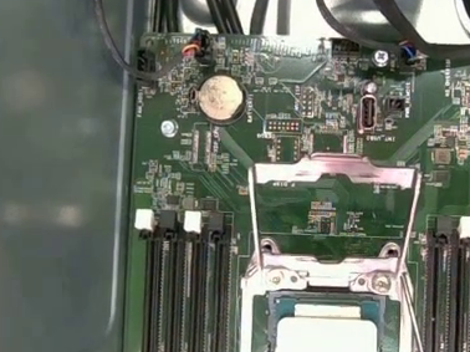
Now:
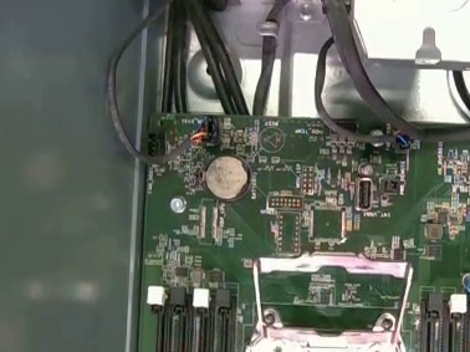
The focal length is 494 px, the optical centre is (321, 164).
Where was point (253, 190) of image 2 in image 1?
[248, 113]
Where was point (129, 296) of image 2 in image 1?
[116, 227]
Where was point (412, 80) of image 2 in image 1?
[416, 1]
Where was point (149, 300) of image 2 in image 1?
[138, 224]
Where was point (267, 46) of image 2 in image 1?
out of view
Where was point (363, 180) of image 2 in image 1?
[366, 98]
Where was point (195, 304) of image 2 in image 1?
[187, 228]
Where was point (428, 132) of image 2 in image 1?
[436, 46]
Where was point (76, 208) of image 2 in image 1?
[56, 106]
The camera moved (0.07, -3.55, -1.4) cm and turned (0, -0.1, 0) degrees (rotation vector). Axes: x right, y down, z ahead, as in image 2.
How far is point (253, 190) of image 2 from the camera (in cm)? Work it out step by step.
Match in image 1: (248, 113)
Lens distortion: small
Corrected for the turn = (248, 113) rotated by (0, 0.1, 0) degrees = (249, 113)
Parallax in y = 113 - 190 = -77 px
Pixels from centre = 113 - 164 = -51 px
Depth = (focal length * move down - pixels from centre * move ahead) / parallax = (494 * (-3.55) - (-51) * (-1.4)) / (-77) = (-1753.7 - 71.4) / (-77) = -1825.1 / (-77) = 23.7 cm
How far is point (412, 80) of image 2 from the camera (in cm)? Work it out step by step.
Match in image 1: (416, 1)
Lens distortion: small
Corrected for the turn = (416, 1) rotated by (0, 0.1, 0) degrees = (417, 1)
Parallax in y = 1 - 80 = -79 px
Pixels from centre = 1 - 164 = -163 px
Depth = (focal length * move down - pixels from centre * move ahead) / parallax = (494 * (-3.55) - (-163) * (-1.4)) / (-79) = (-1753.7 - 228.2) / (-79) = -1981.9 / (-79) = 25.1 cm
